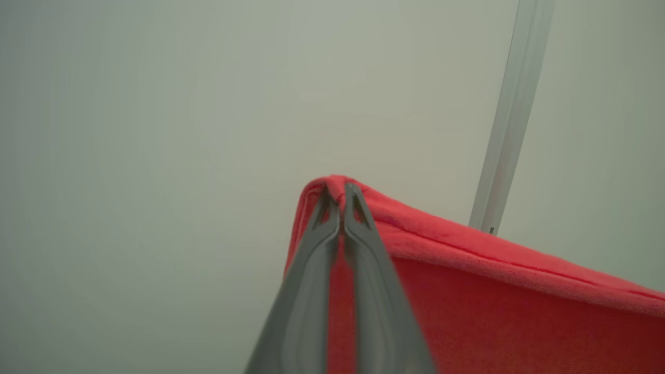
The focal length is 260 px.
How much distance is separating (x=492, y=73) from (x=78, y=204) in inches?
24.48

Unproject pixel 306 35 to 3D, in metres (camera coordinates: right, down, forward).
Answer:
(-0.034, -0.187, 0.324)

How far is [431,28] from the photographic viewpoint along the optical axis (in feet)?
1.170

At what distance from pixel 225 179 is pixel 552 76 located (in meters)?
0.539

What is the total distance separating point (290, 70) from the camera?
1.079 feet

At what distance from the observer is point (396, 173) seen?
0.402 m

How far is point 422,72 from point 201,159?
0.332 m

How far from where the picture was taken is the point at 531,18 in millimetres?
373

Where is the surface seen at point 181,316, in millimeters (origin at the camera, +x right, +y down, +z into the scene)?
(-241, 216, 390)

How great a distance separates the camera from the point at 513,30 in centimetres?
37.6

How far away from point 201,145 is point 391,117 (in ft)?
0.874

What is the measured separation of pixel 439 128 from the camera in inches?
15.41

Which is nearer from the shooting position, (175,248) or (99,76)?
(99,76)

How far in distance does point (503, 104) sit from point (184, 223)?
1.707 feet

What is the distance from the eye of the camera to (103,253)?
33.9cm

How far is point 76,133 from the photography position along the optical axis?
299 mm

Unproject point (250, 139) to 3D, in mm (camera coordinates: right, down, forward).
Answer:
(-111, -53, 339)

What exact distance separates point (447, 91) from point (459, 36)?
0.080m

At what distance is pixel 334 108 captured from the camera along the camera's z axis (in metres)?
0.350
